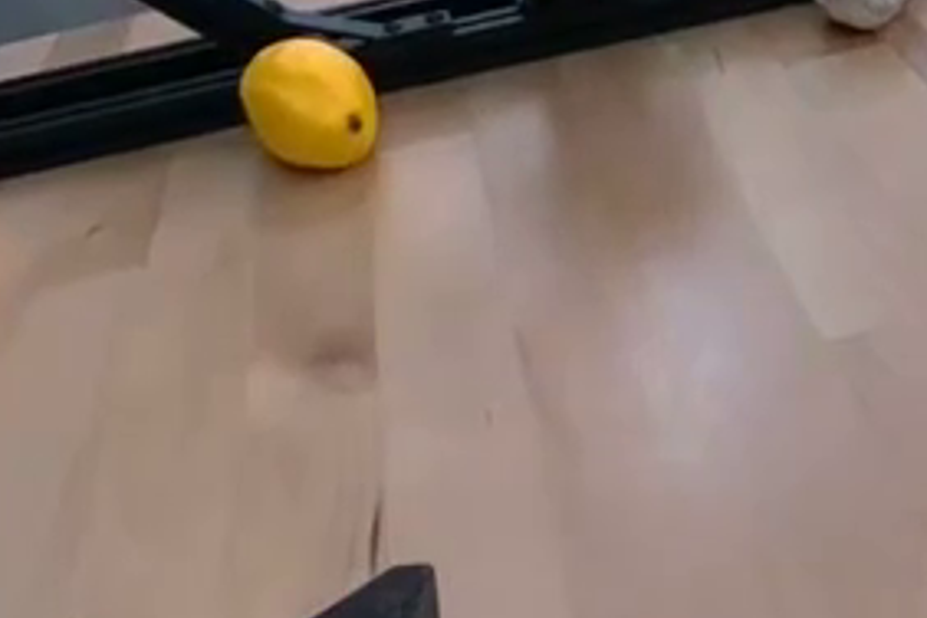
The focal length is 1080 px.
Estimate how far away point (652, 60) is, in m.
0.496
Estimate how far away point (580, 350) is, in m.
0.347
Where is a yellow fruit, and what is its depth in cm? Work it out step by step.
Pixel: (310, 103)
Endpoints: (244, 103), (376, 103)
Span in pixels = 376 − 244 = 132 px
Physical span ≈ 5.4 cm
Distance from the camera = focal length × physical span / span in pixels = 1080 × 5.4 / 132 = 44.2 cm
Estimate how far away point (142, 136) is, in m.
0.502
